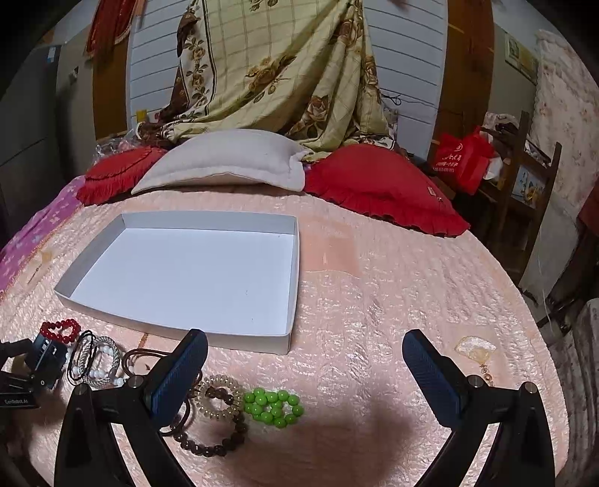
The spot at pixel <330, 239> and the spot at pixel <197, 90>: which is further from the camera? Answer in a sentence.
The spot at pixel <197, 90> is more distant.
How far away does the spot at pixel <276, 419> sit from the point where this was shot? Tell me briefly.
15.4 cm, roughly.
Depth of the spot at pixel <291, 377> from the viewer? Tell me briefly.
Estimated at 18.8 cm.
